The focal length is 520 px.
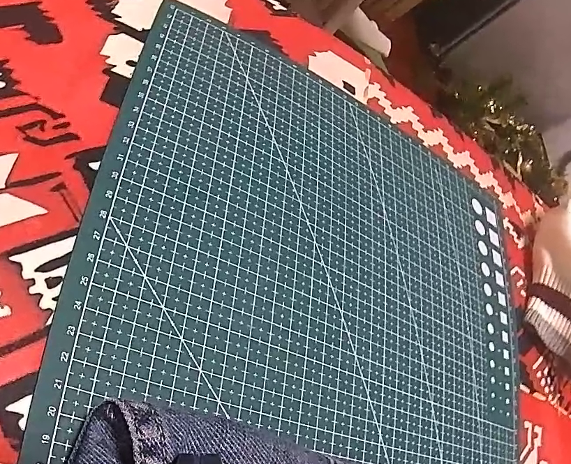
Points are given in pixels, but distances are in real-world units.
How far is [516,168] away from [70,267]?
1688mm

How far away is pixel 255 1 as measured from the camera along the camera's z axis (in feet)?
1.124

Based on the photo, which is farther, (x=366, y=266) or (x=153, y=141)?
(x=366, y=266)

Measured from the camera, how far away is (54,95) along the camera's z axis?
21.5 centimetres

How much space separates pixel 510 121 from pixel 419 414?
156.5cm

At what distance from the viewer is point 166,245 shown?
0.213 metres

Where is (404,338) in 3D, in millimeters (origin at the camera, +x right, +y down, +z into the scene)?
(66, 56, 277)

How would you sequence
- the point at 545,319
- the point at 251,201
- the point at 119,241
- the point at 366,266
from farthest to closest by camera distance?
1. the point at 545,319
2. the point at 366,266
3. the point at 251,201
4. the point at 119,241

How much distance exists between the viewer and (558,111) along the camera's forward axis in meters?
1.734

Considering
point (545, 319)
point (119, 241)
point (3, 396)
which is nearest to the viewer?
point (3, 396)

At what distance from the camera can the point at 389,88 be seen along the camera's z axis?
0.390m

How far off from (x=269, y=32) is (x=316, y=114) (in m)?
0.070

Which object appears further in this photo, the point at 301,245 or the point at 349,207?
the point at 349,207

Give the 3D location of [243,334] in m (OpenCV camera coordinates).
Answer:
(-0.018, 0.043, 0.217)

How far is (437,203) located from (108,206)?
0.234 meters

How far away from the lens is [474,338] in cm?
31.9

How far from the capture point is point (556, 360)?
37.5 centimetres

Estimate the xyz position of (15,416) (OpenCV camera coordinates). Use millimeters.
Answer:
(-91, 60, 150)

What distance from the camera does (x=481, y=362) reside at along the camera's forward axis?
0.315m

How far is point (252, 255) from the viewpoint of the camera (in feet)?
0.781

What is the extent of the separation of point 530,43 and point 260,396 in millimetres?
1722

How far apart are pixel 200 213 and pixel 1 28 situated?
136 mm

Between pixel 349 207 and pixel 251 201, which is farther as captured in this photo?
pixel 349 207
